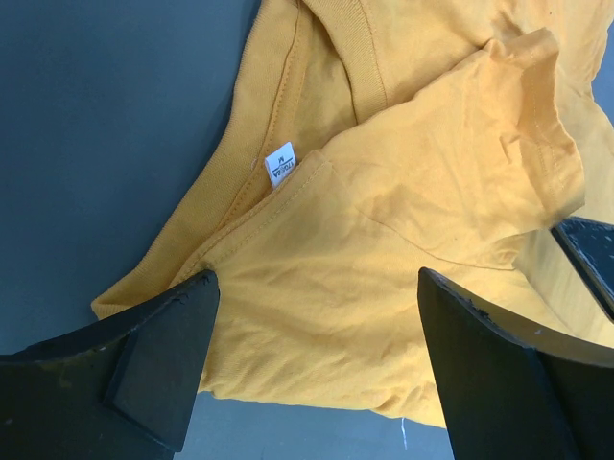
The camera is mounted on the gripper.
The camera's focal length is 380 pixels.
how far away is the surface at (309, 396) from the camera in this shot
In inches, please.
7.3 in
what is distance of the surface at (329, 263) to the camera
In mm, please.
175 mm
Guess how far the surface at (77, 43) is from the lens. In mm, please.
113 mm
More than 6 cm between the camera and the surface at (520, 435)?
Yes
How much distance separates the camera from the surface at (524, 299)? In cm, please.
30.4 cm
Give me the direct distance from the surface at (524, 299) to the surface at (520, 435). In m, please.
0.266 m
